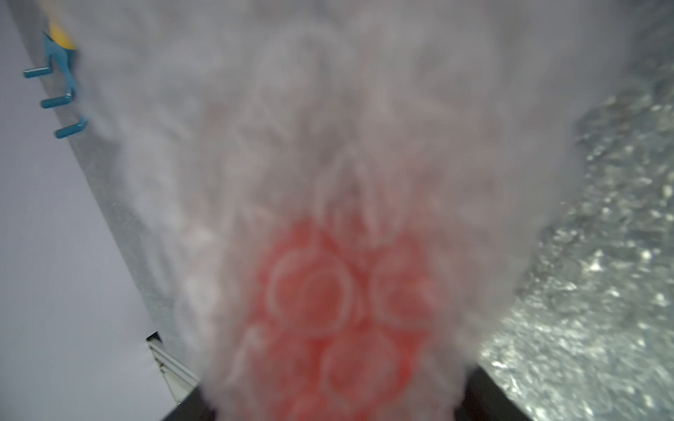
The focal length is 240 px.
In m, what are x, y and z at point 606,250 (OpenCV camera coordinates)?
(0.090, 0.014, 0.079)

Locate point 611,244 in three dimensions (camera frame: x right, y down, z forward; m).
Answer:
(0.090, 0.012, 0.077)

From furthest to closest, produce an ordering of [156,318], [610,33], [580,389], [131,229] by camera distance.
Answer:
[156,318] → [131,229] → [580,389] → [610,33]

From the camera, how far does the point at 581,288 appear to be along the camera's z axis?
0.280ft

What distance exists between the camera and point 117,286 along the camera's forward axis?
0.416 metres

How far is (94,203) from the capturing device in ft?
1.264

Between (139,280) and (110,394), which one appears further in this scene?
(110,394)

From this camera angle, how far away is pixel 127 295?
0.427 metres

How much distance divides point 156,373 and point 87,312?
19.7 cm

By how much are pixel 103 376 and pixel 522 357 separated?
0.640 m

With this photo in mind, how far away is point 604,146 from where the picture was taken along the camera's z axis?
7.1cm

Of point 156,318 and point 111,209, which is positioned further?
point 156,318

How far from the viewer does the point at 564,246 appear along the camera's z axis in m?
0.085

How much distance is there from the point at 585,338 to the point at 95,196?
521 mm

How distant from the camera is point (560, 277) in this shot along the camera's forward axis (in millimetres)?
88

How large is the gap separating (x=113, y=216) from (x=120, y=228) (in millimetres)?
18

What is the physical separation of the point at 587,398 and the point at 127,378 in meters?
0.672

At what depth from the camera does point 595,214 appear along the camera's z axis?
7.7cm

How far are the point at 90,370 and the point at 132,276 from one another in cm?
17.5

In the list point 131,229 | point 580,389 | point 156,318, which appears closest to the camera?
point 580,389

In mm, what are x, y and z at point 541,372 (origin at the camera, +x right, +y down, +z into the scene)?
(88, 67, 102)

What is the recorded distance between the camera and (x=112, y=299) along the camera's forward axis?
0.415 meters
